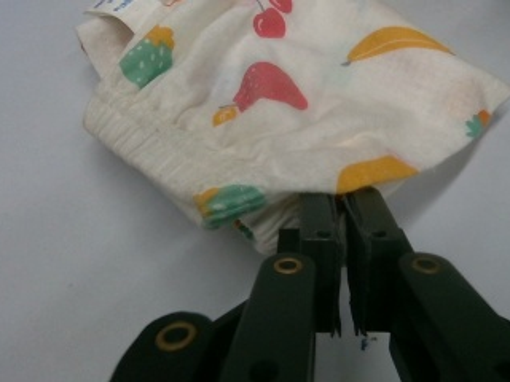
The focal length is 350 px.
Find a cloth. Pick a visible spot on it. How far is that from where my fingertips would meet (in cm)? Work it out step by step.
Where the fingertips would meet: at (330, 214), depth ~ 11.4 cm
Cloth: at (270, 99), depth ~ 11.5 cm
Ahead = object depth - fingertip depth = 11.5 - 11.4 = 0.1 cm
Right of the fingertips ~ -2.0 cm
Down from the fingertips ~ -3.8 cm
Distance = sqrt(ahead**2 + right**2 + down**2) = sqrt(0.1**2 + (-2.0)**2 + (-3.8)**2) = 4.3 cm
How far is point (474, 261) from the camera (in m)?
0.126
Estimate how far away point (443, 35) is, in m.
0.180
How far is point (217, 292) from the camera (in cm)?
11.6
